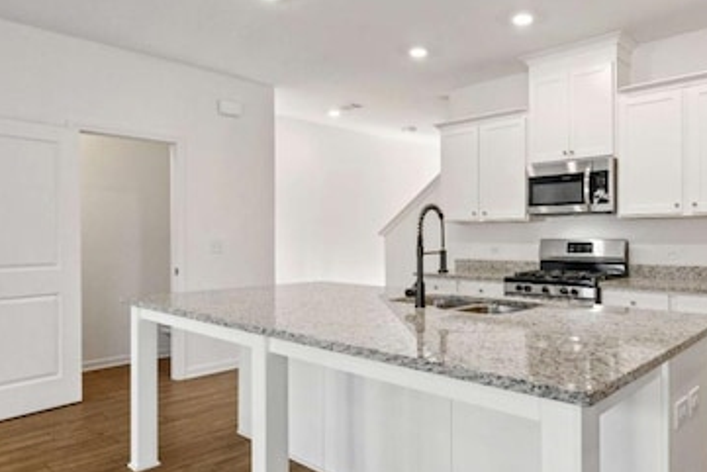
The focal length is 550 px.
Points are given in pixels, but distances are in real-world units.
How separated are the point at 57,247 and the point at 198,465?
80.5 inches

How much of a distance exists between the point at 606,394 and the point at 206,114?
456cm

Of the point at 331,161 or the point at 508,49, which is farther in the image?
the point at 331,161

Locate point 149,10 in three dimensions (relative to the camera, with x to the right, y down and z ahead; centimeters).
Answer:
(-124, -143, 378)

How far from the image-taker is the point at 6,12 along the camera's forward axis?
13.0 ft

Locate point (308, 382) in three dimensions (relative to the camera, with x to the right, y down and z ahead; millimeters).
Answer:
(-199, 739, 2832)

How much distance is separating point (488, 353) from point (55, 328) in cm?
366

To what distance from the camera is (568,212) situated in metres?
3.95

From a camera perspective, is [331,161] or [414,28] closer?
[414,28]

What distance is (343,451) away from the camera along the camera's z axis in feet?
8.68

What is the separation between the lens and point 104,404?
426 centimetres

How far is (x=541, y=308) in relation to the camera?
2.23 m

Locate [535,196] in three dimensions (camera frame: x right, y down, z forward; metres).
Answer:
(1.47, -0.31, 4.19)

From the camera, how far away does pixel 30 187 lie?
4.10 m

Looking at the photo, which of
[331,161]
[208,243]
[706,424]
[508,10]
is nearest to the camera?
[706,424]

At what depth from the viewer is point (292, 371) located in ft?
9.51

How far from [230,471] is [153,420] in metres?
0.48

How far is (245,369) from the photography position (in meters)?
3.03

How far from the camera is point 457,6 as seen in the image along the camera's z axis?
339cm

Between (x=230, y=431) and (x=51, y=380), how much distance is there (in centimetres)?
149

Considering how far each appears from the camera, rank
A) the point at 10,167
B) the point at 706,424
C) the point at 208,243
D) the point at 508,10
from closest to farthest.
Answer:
the point at 706,424 < the point at 508,10 < the point at 10,167 < the point at 208,243

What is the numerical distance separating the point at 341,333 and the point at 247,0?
8.31 feet

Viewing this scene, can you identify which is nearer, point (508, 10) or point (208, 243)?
point (508, 10)
